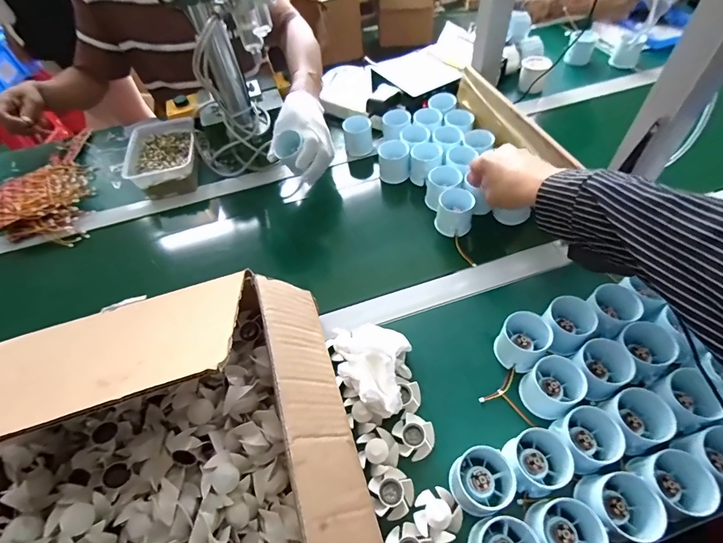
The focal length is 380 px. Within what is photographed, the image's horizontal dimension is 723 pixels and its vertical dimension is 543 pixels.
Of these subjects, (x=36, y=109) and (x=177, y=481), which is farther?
(x=36, y=109)

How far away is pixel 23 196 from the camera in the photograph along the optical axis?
0.675 metres

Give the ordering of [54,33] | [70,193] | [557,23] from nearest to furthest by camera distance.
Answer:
[70,193]
[557,23]
[54,33]

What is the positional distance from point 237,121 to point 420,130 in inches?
12.86

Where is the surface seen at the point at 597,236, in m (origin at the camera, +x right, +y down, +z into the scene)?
(0.230, -0.034, 0.368)

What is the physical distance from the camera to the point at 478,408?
1.416 ft

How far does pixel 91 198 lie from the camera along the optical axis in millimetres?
693

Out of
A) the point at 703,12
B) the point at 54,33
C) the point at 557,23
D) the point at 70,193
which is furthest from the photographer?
the point at 54,33

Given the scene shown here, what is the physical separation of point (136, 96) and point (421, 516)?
1.679 metres

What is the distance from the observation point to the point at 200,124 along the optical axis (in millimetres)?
751

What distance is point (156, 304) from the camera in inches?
15.85

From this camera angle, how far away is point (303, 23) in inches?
30.38

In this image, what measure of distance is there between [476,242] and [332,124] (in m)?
0.403

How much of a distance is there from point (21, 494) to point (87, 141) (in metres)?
0.748

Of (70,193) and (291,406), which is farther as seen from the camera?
(70,193)

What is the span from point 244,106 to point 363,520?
2.140 ft

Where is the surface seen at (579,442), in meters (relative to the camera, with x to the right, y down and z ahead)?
(0.217, 0.170, 0.375)

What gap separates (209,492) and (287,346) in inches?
5.85

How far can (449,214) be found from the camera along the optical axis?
56.9cm

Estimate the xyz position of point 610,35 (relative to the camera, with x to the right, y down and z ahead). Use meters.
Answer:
(0.605, -0.573, 0.917)

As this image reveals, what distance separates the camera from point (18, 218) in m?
0.638

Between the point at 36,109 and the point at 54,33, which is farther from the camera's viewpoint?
the point at 54,33

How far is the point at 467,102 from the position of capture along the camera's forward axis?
0.703 m
